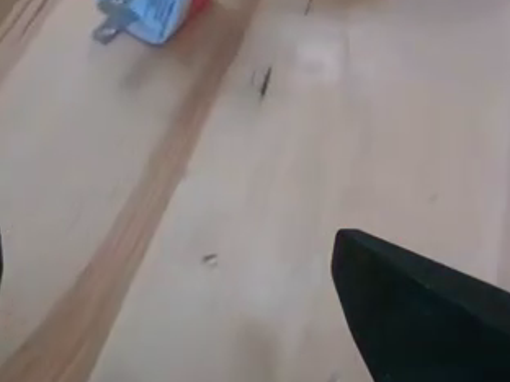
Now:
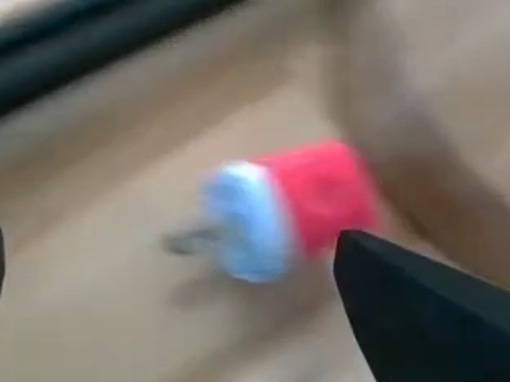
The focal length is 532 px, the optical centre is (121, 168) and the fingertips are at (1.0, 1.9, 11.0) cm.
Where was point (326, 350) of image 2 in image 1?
[262, 55]
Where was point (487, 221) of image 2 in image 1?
out of view
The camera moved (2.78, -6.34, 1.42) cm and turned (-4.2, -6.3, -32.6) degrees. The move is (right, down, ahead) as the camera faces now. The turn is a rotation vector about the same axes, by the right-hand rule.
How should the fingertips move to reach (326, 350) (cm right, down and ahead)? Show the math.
In image 1: (262, 55)
Lens distortion: small
Corrected for the turn = (262, 55) rotated by (4.2, 6.3, 32.6) degrees = (379, 127)
Shift in y = 127 - 350 = -223 px
Pixels from centre = 127 - 168 = -41 px
Depth = (focal length * move down - pixels from centre * move ahead) / shift = (532 * (-6.34) - (-41) * 1.42) / (-223) = (-3372.88 - (-58.22)) / (-223) = -3314.66 / (-223) = 14.9 cm
Right of the camera = (x - centre x) * depth / focal length = (326 - 121) * 14.9 / 532 = 5.7 cm
Down from the camera = (y - centre y) * depth / focal length = (350 - 168) * 14.9 / 532 = 5.1 cm
Offset = (right, down, depth) - fingertips = (5.7, 5.1, 14.9) - (1.0, 1.9, 11.0) = (4.7, 3.2, 3.9) cm
Between the fingers? no
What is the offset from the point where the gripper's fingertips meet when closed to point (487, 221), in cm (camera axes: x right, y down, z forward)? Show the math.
In image 1: out of view, so can't triangulate
Depth by eye ~ 14.5 cm
Right of the camera = (x - centre x) * depth / focal length = (487 - 121) * 14.5 / 532 = 10.0 cm
Down from the camera = (y - centre y) * depth / focal length = (221 - 168) * 14.5 / 532 = 1.4 cm
Offset = (right, down, depth) - fingertips = (10.0, 1.4, 14.5) - (1.0, 1.9, 11.0) = (9.0, -0.5, 3.5) cm
Between the fingers? no
